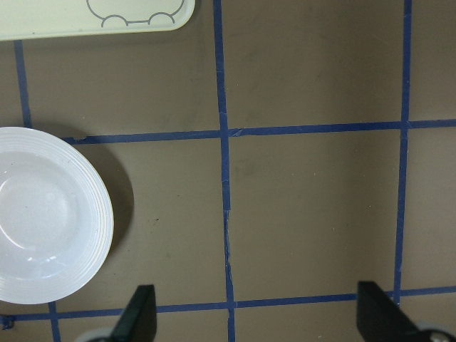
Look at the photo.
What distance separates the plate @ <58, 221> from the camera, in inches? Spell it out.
Seventeen inches
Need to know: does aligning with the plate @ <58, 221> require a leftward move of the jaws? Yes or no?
Yes
